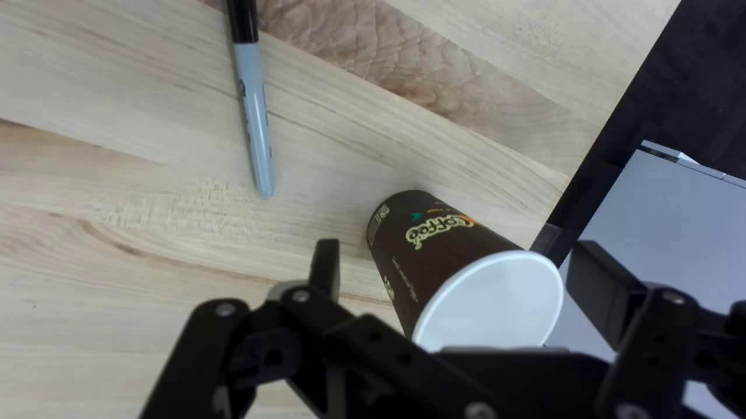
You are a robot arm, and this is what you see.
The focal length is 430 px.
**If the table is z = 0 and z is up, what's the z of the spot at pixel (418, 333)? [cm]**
It's 10.6 centimeters up.

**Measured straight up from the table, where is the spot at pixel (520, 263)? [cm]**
Its height is 10.7 centimeters.

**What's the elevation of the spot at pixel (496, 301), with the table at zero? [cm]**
It's 10.6 centimeters up.

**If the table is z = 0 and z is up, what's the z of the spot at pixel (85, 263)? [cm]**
It's 0.0 centimeters up.

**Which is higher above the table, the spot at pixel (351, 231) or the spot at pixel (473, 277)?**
It's the spot at pixel (473, 277).

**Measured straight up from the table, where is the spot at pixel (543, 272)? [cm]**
It's 10.8 centimeters up.

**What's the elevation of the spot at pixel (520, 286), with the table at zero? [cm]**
Its height is 10.7 centimeters.

